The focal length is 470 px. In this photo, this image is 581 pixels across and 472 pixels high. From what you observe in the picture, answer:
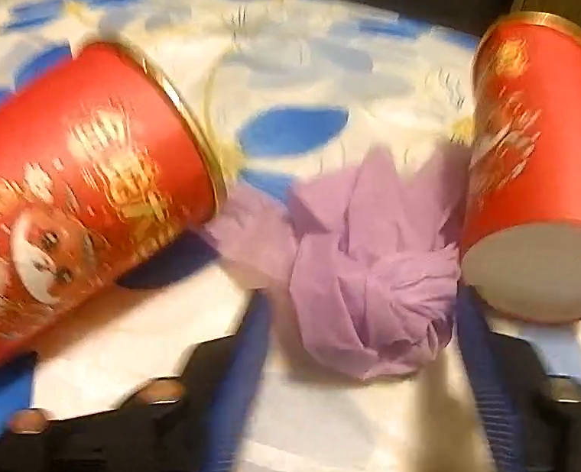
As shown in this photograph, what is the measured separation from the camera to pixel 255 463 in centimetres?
10.9

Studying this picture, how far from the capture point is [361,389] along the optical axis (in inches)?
4.86

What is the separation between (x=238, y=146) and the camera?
0.185 meters

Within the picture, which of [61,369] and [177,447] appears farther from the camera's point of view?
[61,369]

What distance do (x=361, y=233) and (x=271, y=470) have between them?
6.6 centimetres

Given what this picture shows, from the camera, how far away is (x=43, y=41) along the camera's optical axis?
0.241 metres

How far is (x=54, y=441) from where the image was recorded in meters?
0.071

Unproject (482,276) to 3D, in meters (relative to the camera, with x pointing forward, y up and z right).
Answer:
(0.123, -0.012, 0.052)

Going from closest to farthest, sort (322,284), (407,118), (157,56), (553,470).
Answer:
(553,470) < (322,284) < (407,118) < (157,56)

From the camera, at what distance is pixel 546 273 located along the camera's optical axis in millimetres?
114

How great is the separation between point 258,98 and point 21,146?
128 mm

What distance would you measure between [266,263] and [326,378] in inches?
1.49

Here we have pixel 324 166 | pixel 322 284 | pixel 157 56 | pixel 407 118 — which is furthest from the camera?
pixel 157 56

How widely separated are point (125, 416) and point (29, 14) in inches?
12.13

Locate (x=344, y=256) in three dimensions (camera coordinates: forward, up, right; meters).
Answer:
(0.112, -0.005, 0.013)

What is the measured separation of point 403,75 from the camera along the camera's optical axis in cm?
23.2

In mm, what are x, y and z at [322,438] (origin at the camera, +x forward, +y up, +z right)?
(114, -52, 7)

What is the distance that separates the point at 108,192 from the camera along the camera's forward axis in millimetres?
105

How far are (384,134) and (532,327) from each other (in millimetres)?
102

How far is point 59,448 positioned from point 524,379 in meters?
0.086

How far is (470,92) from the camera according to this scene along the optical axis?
0.226 metres

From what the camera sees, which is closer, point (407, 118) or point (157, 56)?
point (407, 118)

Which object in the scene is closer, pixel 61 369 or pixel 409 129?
pixel 61 369
